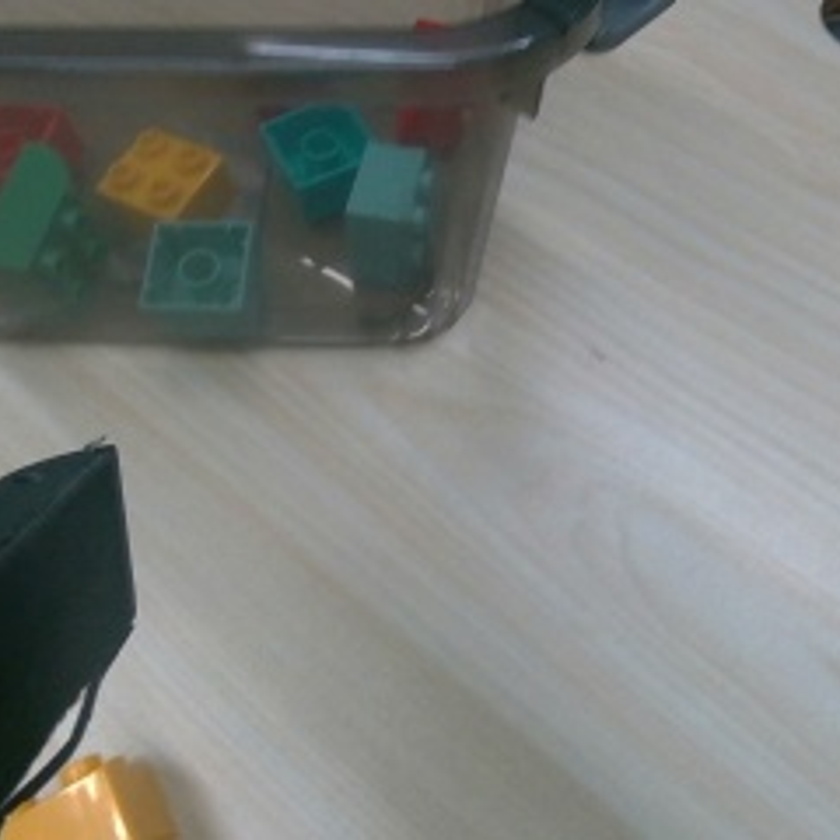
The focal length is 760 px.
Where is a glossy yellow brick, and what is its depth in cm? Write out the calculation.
Position in the image: (166, 183)
Edges: (106, 175), (229, 175)
Apparent size = 229 - 106 = 123 px
Physical size ~ 2.7 cm
Distance from the camera = focal length * physical size / apparent size = 760 * 2.7 / 123 = 16.7 cm
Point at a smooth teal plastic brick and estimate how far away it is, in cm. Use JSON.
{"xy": [313, 138], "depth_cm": 15.4}
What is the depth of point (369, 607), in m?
0.219
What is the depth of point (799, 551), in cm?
22.6
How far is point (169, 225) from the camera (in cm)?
18.5
